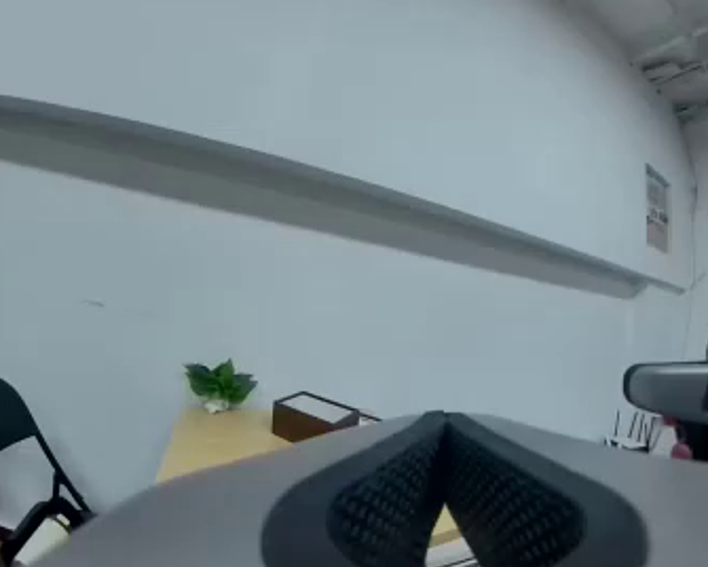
So how far away from us is the plant at pixel column 218, row 383 in this picture? Tell me briefly.
About 94.6 cm from the camera.
distance the worktop at pixel column 216, row 447 and the plant at pixel column 218, row 383
Tell me briefly.
Best guess: 20.6 cm.
What's the spatial distance between the point at column 449, row 163 and the point at column 313, row 250? Tell me briefly.
About 55.7 cm, straight-line.
camera to the point at column 313, row 250 distance pls
Answer in a sentence.
That's 108.5 cm.
What depth does the camera see the worktop at pixel column 216, row 447 at? Tell me briefly.
78.1 cm from the camera.
